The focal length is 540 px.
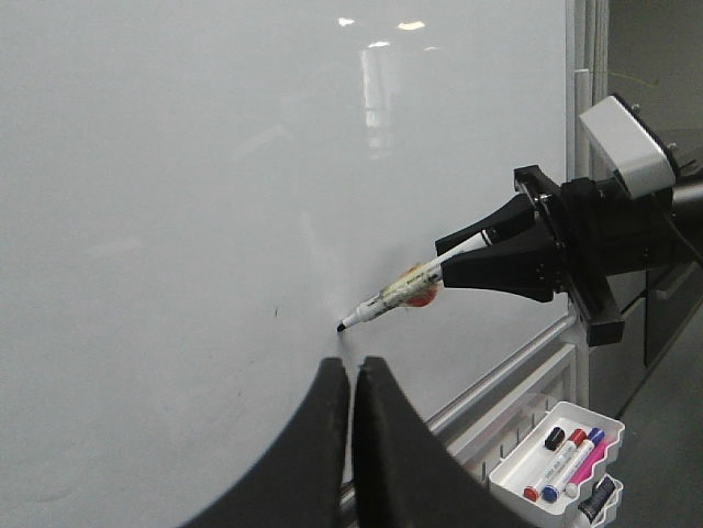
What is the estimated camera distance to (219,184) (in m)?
0.317

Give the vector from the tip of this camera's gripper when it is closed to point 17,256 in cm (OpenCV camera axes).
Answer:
(-15.1, -2.6, 13.1)

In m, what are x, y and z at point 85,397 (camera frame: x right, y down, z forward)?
(-0.135, 0.078, 0.276)

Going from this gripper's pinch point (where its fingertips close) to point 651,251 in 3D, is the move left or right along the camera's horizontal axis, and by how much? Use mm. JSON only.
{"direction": "right", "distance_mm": 183}

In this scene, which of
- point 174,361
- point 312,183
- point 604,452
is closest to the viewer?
point 174,361

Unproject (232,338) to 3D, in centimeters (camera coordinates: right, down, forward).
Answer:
(-7.4, 5.9, 33.5)

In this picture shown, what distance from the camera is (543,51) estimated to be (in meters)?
0.590

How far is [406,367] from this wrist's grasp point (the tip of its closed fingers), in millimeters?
368

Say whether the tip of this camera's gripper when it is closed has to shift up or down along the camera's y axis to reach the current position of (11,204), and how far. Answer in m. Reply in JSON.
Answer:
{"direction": "up", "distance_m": 0.050}

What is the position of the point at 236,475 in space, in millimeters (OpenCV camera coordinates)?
(-74, 149, 349)

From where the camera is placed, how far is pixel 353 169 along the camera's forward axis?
398 millimetres

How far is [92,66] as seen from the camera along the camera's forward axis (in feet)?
0.856

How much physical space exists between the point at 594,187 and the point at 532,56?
28.5 cm

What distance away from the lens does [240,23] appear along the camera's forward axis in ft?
1.035

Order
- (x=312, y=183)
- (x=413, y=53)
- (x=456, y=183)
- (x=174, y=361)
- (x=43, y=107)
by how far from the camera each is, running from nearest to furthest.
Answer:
(x=43, y=107) → (x=174, y=361) → (x=312, y=183) → (x=413, y=53) → (x=456, y=183)

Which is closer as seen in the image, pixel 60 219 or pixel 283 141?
pixel 60 219

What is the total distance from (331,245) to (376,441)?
31.1 cm

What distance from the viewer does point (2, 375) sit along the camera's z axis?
24.8 centimetres

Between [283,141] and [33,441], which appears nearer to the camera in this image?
[33,441]

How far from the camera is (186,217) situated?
0.305 m

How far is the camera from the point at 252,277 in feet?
1.122

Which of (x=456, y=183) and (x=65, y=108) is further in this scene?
(x=456, y=183)

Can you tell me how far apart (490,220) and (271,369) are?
0.592 feet

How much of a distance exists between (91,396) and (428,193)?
0.302 metres

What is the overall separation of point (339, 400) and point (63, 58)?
23.4 centimetres

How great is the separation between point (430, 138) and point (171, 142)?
237mm

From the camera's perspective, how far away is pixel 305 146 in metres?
0.362
